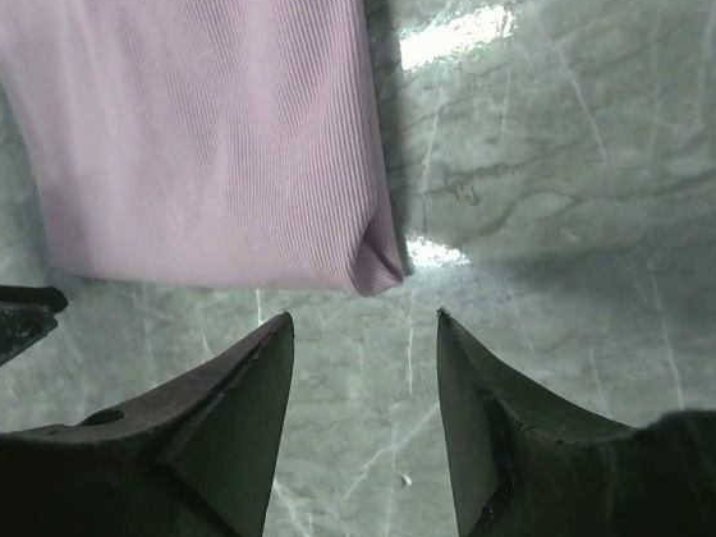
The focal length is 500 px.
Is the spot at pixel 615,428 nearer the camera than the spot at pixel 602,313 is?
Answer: yep
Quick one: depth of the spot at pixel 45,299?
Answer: Somewhere near 29.5 cm.
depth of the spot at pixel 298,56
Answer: It's about 16.5 cm away.
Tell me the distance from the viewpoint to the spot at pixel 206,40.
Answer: The depth is 18.5 cm.
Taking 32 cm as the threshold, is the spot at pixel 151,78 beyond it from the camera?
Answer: nope
